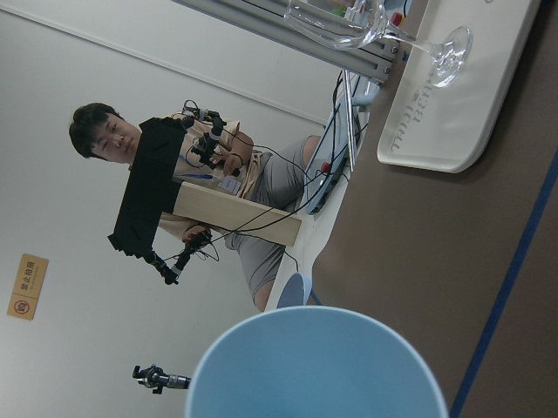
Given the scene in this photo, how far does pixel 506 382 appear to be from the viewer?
10.47 inches

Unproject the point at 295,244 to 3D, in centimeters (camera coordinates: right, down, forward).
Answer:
(4.1, 8.5, 104.9)

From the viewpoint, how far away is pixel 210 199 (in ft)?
3.387

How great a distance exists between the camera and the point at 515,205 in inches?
13.60

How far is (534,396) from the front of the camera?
24.7cm

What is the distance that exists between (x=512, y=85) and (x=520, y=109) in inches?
1.36

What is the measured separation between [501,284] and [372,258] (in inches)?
7.38

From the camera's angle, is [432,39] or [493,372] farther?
[432,39]

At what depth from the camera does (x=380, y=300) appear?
0.431 metres

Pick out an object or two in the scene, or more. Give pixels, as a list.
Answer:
- person (218, 174)

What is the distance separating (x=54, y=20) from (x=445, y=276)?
7.529ft

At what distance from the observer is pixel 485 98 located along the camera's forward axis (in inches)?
17.38

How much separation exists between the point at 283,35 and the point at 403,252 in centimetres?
39.5

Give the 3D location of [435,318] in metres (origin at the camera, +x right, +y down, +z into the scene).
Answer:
(0.135, 0.093, 0.352)

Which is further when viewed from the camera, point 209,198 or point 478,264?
point 209,198

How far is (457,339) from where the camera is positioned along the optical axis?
320 millimetres

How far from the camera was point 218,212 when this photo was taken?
1041 millimetres

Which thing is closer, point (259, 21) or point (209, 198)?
point (259, 21)
